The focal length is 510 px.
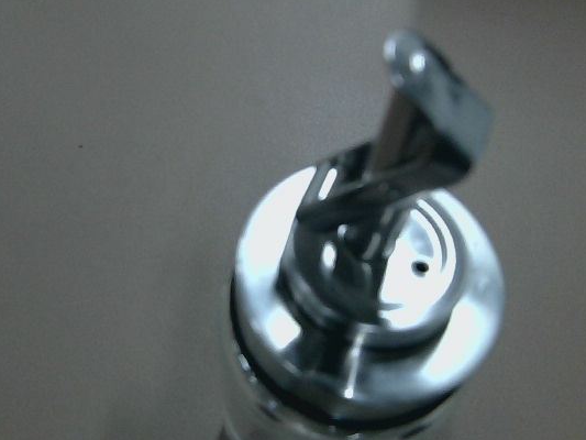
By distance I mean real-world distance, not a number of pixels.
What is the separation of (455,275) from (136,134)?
26.1 cm

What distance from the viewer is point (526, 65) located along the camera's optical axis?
37.4 cm

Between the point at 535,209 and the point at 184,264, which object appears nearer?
the point at 184,264

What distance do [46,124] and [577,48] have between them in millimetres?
381

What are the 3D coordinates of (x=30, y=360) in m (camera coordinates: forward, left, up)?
(0.239, 0.125, -0.067)

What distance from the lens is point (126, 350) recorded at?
24.5cm

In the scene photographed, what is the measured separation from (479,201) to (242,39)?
0.20 m

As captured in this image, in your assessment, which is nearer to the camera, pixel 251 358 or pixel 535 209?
pixel 251 358

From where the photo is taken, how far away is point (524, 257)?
0.958 feet

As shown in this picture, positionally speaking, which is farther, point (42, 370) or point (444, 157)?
point (42, 370)

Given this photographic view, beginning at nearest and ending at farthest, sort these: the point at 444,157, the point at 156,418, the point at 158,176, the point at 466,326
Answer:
1. the point at 444,157
2. the point at 466,326
3. the point at 156,418
4. the point at 158,176

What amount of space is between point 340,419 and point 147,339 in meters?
0.18

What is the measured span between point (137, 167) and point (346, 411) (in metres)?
0.24

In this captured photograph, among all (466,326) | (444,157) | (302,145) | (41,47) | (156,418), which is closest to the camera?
(444,157)

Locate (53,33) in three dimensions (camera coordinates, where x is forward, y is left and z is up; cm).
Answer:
(35.0, 16.7, 13.0)

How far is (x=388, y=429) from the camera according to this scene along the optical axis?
0.10 meters

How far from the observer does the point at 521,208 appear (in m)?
0.31

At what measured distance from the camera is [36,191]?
0.28 m

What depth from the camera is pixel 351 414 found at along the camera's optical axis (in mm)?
92

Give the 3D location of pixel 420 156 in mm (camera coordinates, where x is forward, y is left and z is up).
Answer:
(64, -16, 8)

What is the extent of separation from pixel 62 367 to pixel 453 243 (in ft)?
0.69

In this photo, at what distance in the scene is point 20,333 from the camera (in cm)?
24.4

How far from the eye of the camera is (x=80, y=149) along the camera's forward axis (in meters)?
0.30
